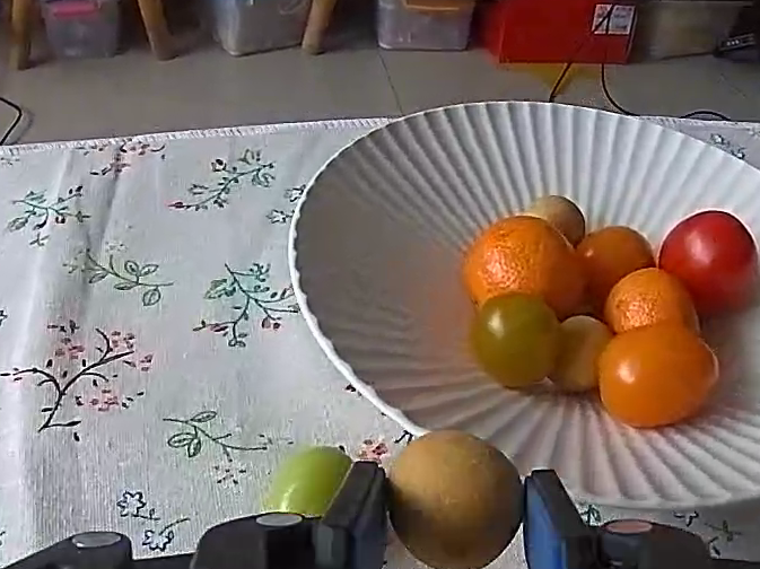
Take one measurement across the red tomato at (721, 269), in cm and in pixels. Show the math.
Actual size ~ 3.6 cm
Opposite edges: (681, 223), (748, 299)
Size in pixels = sqrt((748 - 681)**2 + (299 - 223)**2) = 101 px
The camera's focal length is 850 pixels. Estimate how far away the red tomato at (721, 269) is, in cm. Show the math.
Depth = focal length * actual size / size in pixels = 850 * 3.6 / 101 = 30.3 cm
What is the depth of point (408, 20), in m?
1.214
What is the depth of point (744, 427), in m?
0.245
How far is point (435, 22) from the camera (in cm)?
122.0
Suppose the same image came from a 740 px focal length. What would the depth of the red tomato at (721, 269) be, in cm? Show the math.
Depth = focal length * actual size / size in pixels = 740 * 3.6 / 101 = 26.4 cm
